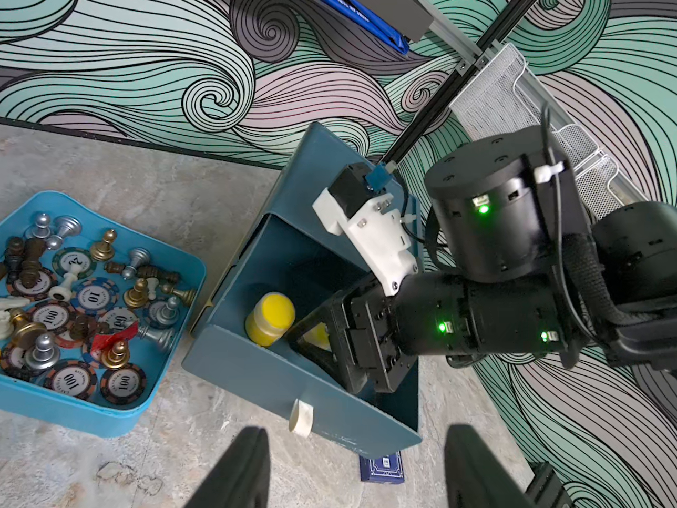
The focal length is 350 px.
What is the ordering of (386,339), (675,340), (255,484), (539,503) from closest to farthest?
(255,484) < (675,340) < (386,339) < (539,503)

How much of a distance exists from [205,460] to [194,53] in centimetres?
51.6

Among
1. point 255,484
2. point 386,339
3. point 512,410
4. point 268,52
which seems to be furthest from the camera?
point 512,410

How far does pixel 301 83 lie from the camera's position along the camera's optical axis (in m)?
0.66

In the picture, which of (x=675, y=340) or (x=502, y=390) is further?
(x=502, y=390)

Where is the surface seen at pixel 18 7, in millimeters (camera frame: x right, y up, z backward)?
(-367, 267, -417)

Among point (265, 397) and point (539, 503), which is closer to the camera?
point (265, 397)

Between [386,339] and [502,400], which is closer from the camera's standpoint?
[386,339]

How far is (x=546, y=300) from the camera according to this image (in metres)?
0.19

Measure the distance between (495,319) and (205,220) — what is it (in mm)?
474

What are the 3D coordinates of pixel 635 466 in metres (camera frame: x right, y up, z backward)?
(0.533, -0.355, -0.616)

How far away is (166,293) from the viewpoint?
0.44m

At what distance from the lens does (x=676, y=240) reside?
0.561 feet

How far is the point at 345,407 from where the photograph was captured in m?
0.28

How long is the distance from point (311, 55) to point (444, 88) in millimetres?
362

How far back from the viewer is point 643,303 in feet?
0.55

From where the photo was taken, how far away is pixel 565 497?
67.6 centimetres

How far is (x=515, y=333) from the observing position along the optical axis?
205 millimetres

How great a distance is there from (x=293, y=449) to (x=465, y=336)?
0.31 meters

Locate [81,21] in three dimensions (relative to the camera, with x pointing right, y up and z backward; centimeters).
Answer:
(-32.1, 27.3, -45.1)

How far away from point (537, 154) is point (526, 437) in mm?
777

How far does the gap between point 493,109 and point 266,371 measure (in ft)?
2.12

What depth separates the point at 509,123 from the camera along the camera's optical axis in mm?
660
